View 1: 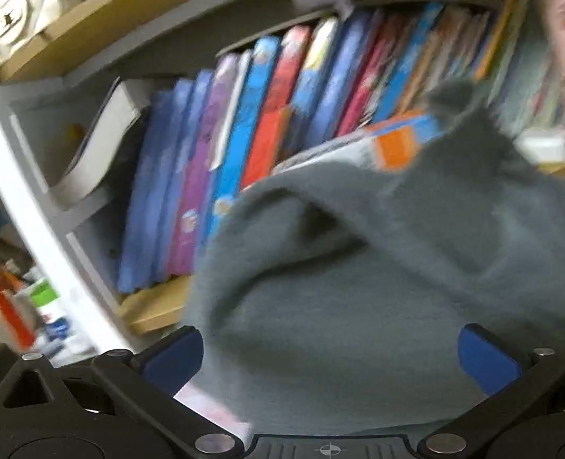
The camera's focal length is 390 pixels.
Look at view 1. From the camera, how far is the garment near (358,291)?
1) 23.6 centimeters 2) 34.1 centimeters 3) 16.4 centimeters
3)
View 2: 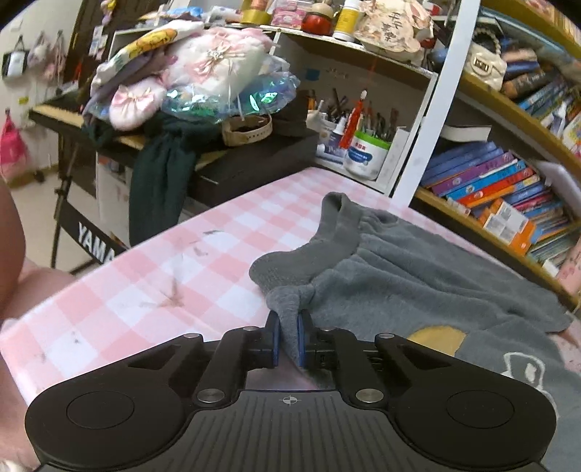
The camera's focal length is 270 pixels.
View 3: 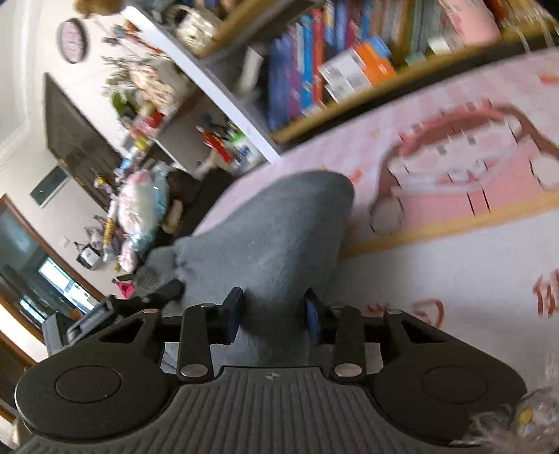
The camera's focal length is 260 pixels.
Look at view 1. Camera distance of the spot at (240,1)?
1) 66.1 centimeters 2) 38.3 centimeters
2)
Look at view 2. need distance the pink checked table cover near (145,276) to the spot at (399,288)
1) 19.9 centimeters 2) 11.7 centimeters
1)
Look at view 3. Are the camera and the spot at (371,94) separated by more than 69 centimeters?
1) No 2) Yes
1)
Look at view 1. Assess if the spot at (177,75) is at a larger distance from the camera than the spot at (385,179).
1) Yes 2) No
1)
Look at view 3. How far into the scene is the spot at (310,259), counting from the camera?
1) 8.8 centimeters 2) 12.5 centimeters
2)
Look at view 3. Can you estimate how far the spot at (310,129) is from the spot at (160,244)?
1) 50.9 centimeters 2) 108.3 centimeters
1)
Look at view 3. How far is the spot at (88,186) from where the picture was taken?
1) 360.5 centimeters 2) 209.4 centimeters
2)
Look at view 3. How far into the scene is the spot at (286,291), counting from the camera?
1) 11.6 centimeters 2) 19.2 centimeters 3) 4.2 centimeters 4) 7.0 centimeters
1)
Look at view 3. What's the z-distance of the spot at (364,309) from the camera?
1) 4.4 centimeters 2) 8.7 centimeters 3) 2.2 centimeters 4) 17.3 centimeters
4)
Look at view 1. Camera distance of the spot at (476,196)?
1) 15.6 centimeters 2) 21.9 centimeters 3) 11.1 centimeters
1)
